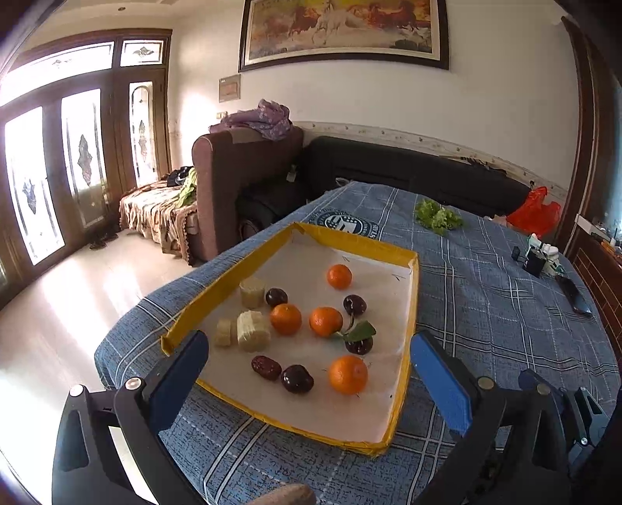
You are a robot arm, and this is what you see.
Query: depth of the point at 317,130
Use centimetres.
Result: 178.2 centimetres
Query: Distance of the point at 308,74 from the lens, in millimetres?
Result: 1540 millimetres
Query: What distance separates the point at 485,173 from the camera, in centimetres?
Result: 121.9 centimetres
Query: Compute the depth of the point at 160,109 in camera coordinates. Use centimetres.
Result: 217.1 centimetres
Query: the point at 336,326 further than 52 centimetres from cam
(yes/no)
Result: no
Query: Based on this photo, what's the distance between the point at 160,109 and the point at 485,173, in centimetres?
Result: 354.8 centimetres
